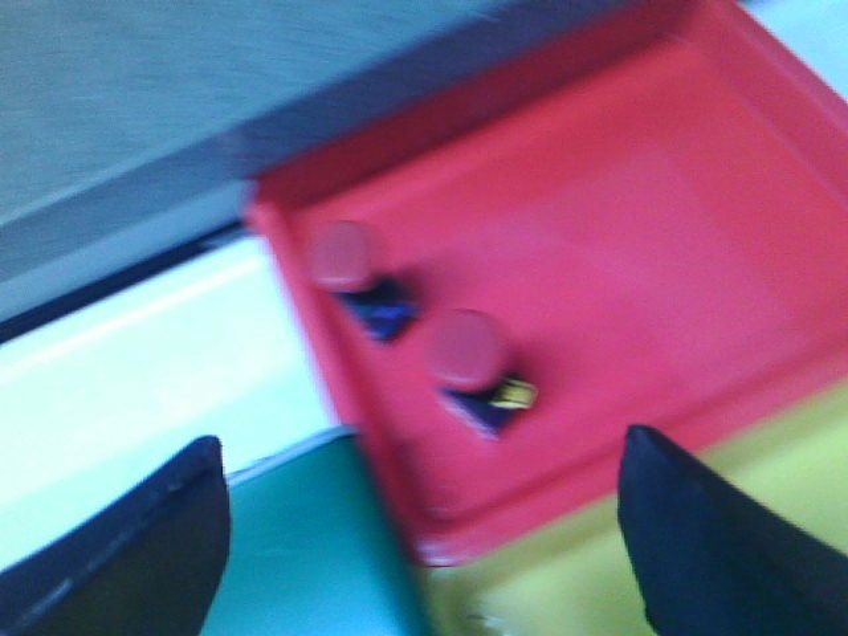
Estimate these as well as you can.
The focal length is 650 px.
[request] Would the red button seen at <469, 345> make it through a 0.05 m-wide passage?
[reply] Yes
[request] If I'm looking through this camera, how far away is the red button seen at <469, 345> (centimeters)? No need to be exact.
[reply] Roughly 28 cm.
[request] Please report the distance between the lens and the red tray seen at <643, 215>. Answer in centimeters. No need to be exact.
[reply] Its depth is about 38 cm.
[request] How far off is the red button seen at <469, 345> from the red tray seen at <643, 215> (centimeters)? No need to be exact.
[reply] It comes to 16 cm.
